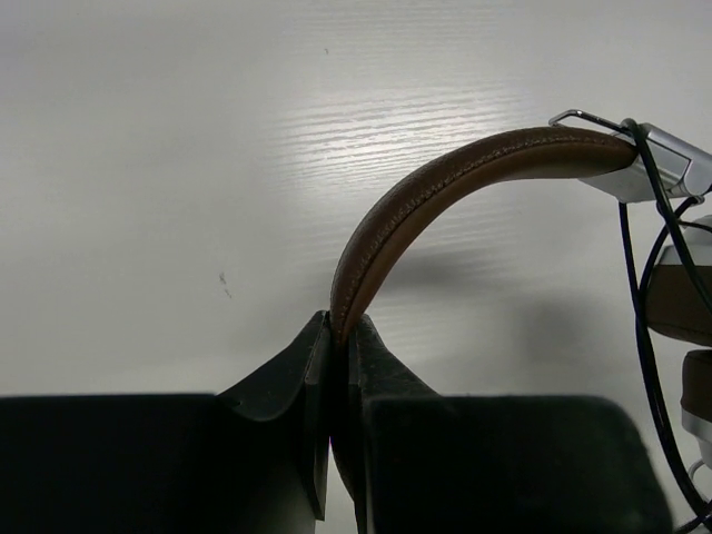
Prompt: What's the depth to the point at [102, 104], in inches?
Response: 8.6 in

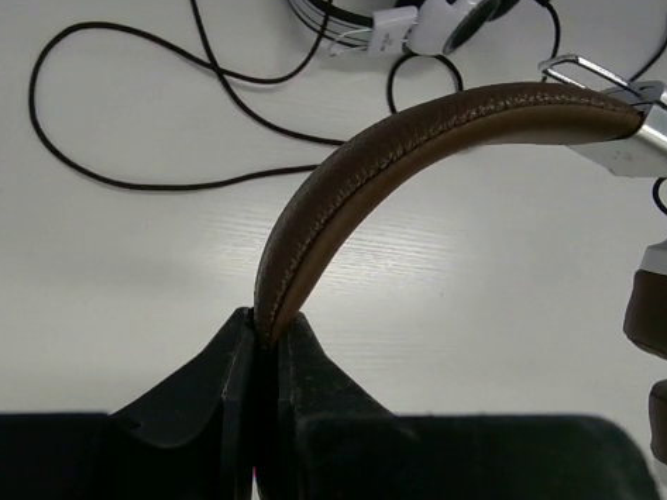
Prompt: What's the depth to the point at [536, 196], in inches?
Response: 20.3 in

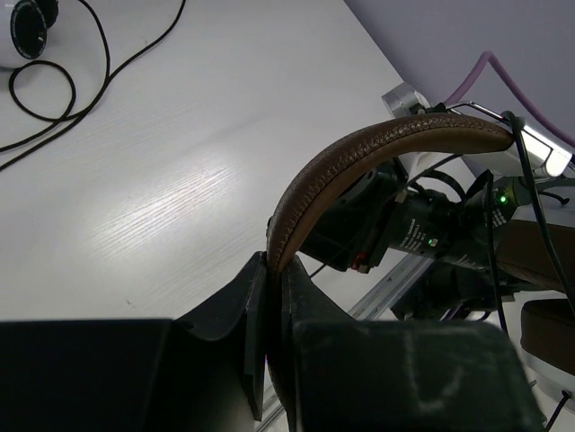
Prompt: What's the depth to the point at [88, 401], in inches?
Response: 1.1 in

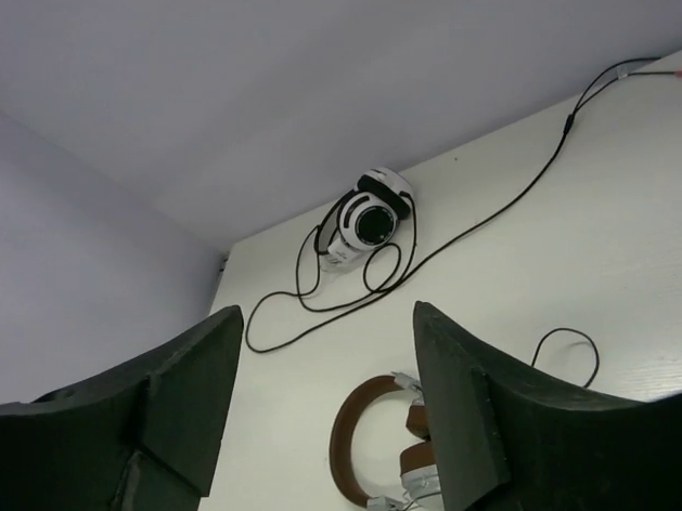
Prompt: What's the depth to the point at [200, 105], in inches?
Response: 29.8 in

